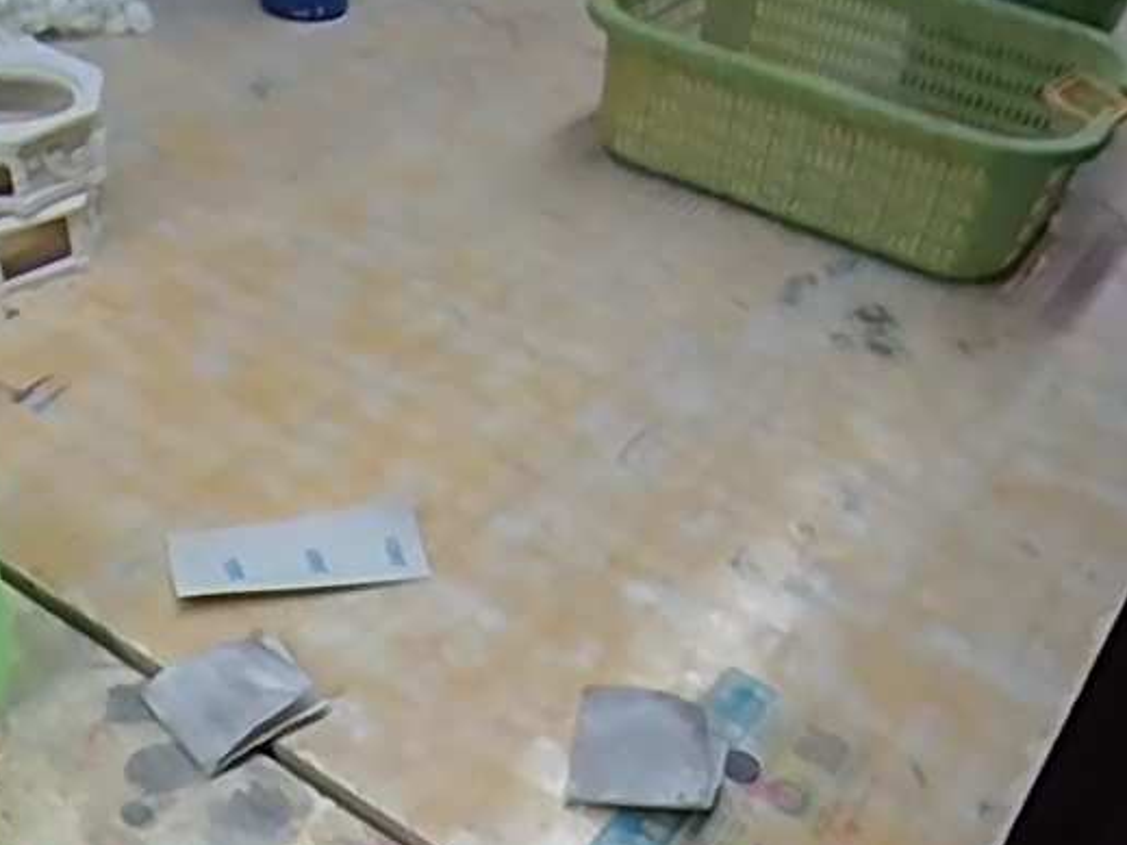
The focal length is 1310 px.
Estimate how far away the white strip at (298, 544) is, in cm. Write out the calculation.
Endpoints: (170, 572), (421, 537)
Real size ≈ 10.0 cm
Size in pixels = √((421 - 170)² + (572 - 537)²) = 253 px
Depth = focal length × real size / size in pixels = 1310 × 10.0 / 253 = 51.8 cm
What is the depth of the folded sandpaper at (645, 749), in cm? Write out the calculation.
Endpoints: (570, 749), (726, 749)
Real size ≈ 5.4 cm
Size in pixels = 726 - 570 = 156 px
Depth = focal length × real size / size in pixels = 1310 × 5.4 / 156 = 45.3 cm
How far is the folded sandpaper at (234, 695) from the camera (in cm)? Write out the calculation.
Endpoints: (169, 733), (296, 660)
Real size ≈ 5.1 cm
Size in pixels = √((296 - 169)² + (733 - 660)²) = 146 px
Depth = focal length × real size / size in pixels = 1310 × 5.1 / 146 = 45.8 cm
